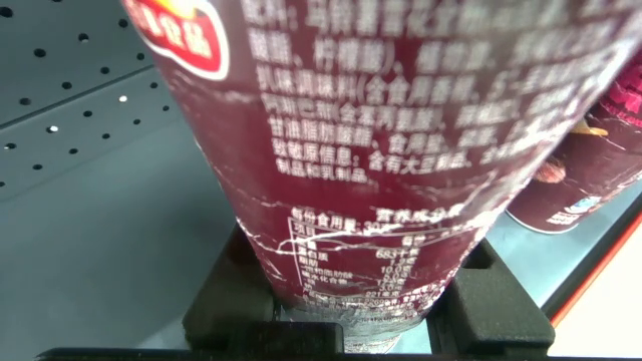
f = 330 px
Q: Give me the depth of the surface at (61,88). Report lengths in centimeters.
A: That's 18.2 cm.
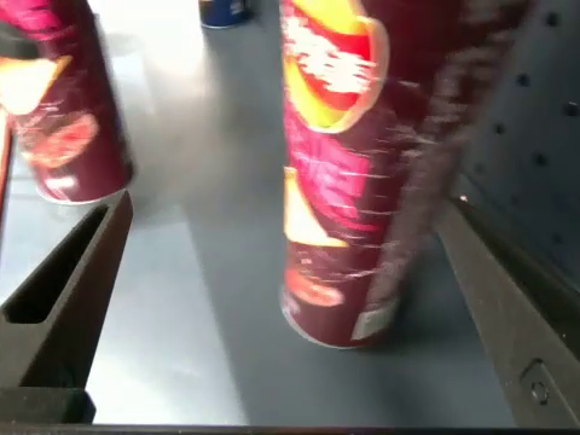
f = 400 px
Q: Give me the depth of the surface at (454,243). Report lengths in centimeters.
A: That's 11.5 cm.
